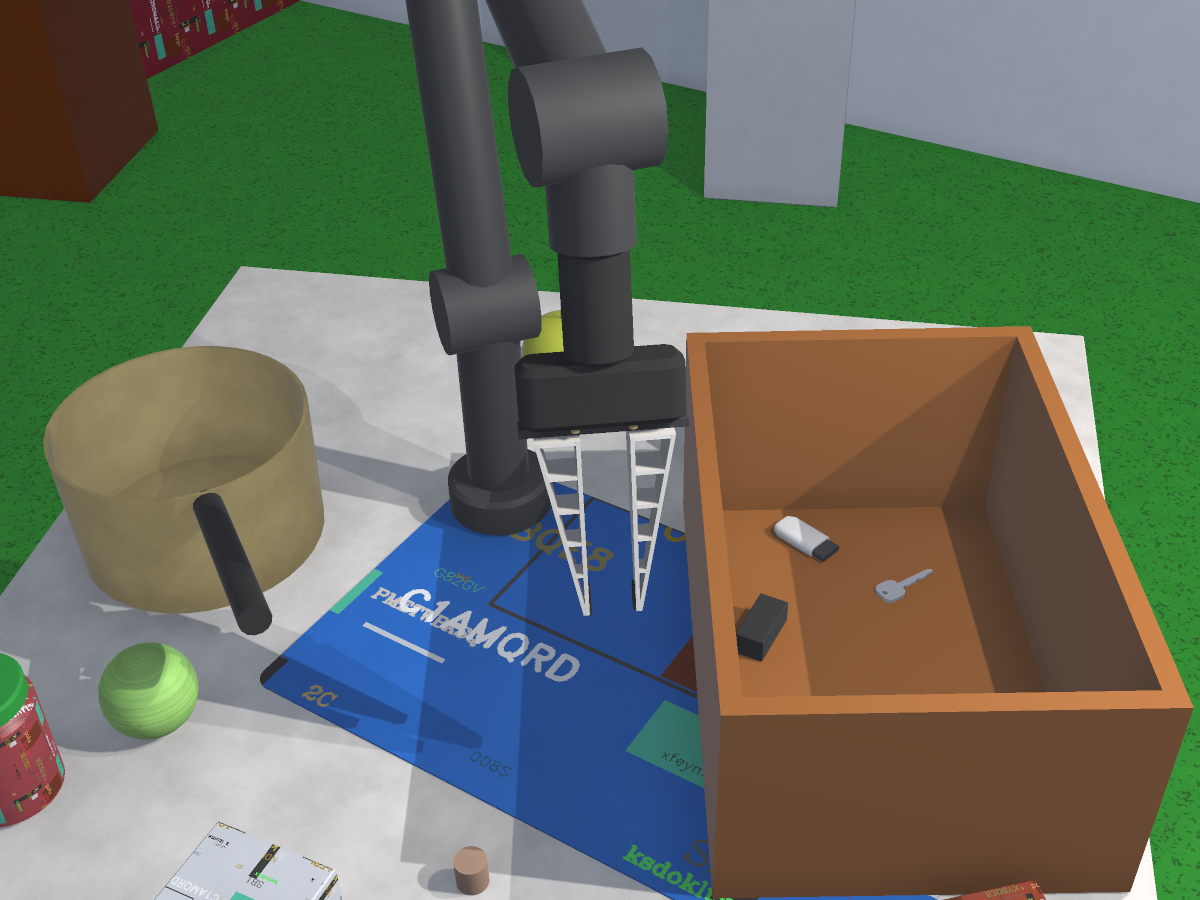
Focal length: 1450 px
Which is farther from the spot the photo was taken from, the ball at (148, 690) or the spot at (86, 399)?
the spot at (86, 399)

Of the spot at (860, 218) and the block at (761, 626), which one is farther from the camera?
the spot at (860, 218)

What is the distance between the camera and the pot at (183, 450), in centimetres?
125.1 cm

Depth estimate for the key at (897, 589), please. I need it in centimetres.
110.9 cm

Is the gap between the camera and the spot at (1020, 241) smaller than 210 cm? (yes/no)
no

Looking at this photo, what's the depth of the spot at (117, 407), in centimetres?
119.3 cm

What's farther from the viewpoint: the spot at (1193, 595) or the spot at (901, 403)?
the spot at (1193, 595)

Where along the depth axis is the spot at (725, 473), counting from the camera, in centimetres?
116.6 cm

